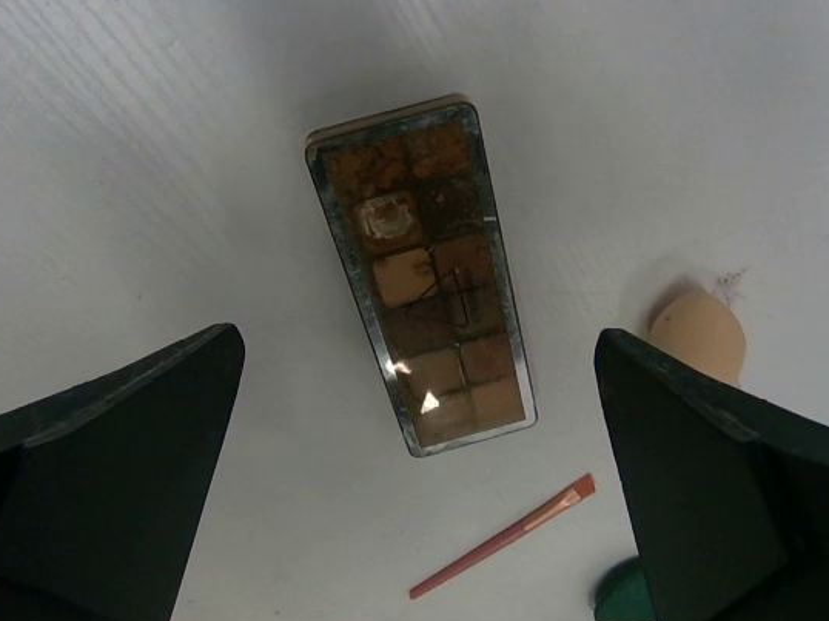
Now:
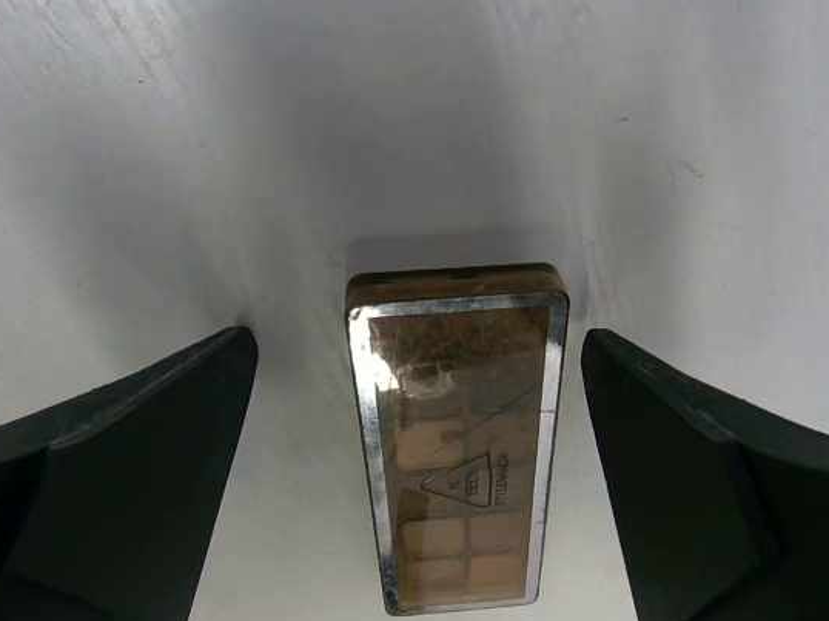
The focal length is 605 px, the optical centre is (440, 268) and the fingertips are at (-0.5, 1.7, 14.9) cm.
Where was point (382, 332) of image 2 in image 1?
[337, 168]
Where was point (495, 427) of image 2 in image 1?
[455, 250]
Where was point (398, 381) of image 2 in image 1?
[366, 222]
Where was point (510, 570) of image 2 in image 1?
[507, 396]
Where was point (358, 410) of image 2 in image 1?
[340, 256]
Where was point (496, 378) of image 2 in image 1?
[443, 201]
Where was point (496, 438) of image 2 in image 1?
[459, 260]
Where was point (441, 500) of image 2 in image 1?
[425, 324]
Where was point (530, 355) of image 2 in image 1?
[464, 173]
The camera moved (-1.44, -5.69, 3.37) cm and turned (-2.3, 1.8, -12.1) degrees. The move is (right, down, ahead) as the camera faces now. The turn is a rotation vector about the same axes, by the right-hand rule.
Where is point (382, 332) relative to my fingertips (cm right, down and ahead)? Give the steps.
Match in image 1: (337, 168)
Lens distortion: small
Without the rotation = (337, 168) rotated by (2.3, -1.8, 12.1) degrees = (343, 121)
Parallax in y = 121 - 332 = -211 px
Pixels from centre = 121 - 268 = -147 px
Depth = (focal length × move down - pixels from centre × move ahead) / parallax = (605 × (-5.69) - (-147) × 3.37) / (-211) = (-3442.45 - (-495.39)) / (-211) = -2947.06 / (-211) = 14.0 cm
Right of the camera = (x - centre x) × depth / focal length = (382 - 440) × 14.0 / 605 = -1.3 cm
Down from the camera = (y - centre y) × depth / focal length = (332 - 268) × 14.0 / 605 = 1.5 cm
From the fingertips = (right, down, depth) - fingertips = (-1.3, 1.5, 14.0) - (-0.5, 1.7, 14.9) = (-0.8, -0.2, -0.9) cm
Between the fingers? yes
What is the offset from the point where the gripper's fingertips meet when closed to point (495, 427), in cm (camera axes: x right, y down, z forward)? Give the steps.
Match in image 1: (455, 250)
Lens distortion: small
Without the rotation = (455, 250) rotated by (2.3, -1.8, 12.1) degrees = (442, 227)
Parallax in y = 227 - 427 = -200 px
Pixels from centre = 227 - 268 = -41 px
Depth = (focal length × move down - pixels from centre × move ahead) / parallax = (605 × (-5.69) - (-41) × 3.37) / (-200) = (-3442.45 - (-138.17)) / (-200) = -3304.28 / (-200) = 16.5 cm
Right of the camera = (x - centre x) × depth / focal length = (495 - 440) × 16.5 / 605 = 1.5 cm
Down from the camera = (y - centre y) × depth / focal length = (427 - 268) × 16.5 / 605 = 4.3 cm
From the fingertips = (right, down, depth) - fingertips = (1.5, 4.3, 16.5) - (-0.5, 1.7, 14.9) = (2.0, 2.6, 1.6) cm
Between the fingers? no
